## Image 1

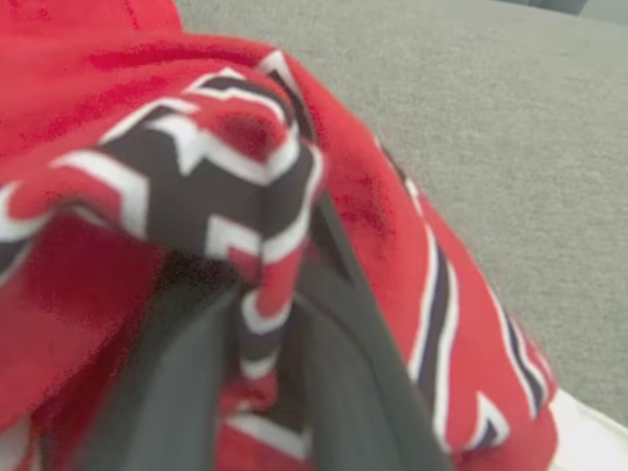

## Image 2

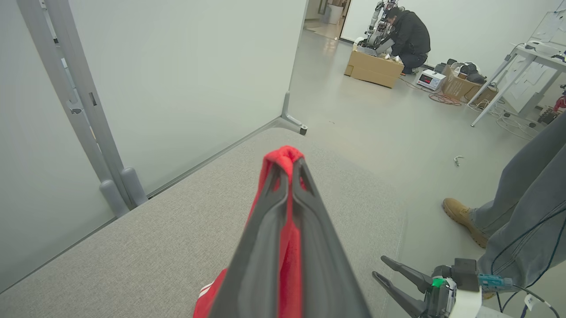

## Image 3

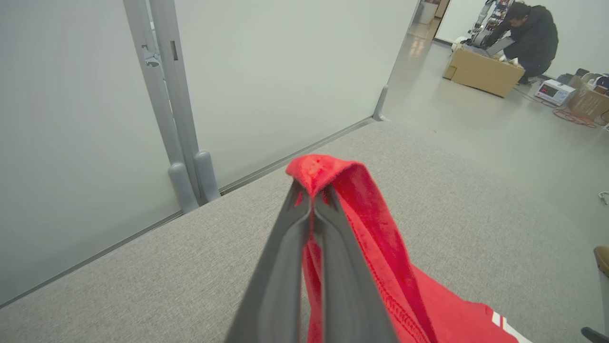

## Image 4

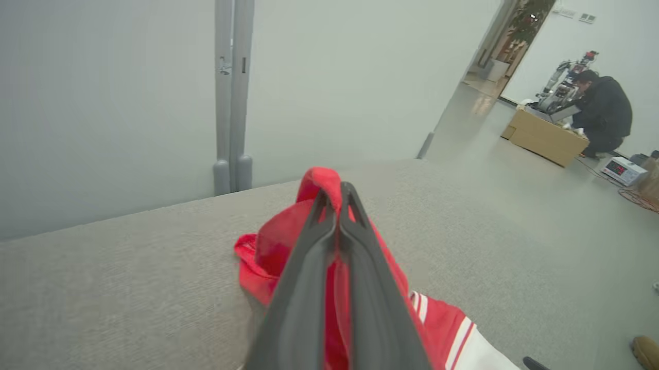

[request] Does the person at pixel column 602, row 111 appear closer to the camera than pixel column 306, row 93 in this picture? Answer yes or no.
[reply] No
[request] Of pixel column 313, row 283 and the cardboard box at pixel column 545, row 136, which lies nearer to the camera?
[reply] Pixel column 313, row 283
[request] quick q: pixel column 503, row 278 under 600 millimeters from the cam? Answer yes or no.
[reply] Yes
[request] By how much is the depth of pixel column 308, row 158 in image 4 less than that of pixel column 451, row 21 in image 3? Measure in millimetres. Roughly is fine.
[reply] 2713 millimeters
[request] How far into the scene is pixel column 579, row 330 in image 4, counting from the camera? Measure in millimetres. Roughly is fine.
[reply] 373 millimeters
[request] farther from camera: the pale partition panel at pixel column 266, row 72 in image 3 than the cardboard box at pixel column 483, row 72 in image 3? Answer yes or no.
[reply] No
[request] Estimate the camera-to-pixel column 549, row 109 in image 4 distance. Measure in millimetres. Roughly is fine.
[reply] 2682 millimeters
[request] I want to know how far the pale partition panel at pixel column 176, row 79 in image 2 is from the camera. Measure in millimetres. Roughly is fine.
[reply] 669 millimeters
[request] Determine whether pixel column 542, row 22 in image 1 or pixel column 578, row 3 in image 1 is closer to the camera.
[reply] Pixel column 542, row 22 in image 1
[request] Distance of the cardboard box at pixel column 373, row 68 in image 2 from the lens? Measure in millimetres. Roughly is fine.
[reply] 2514 millimeters
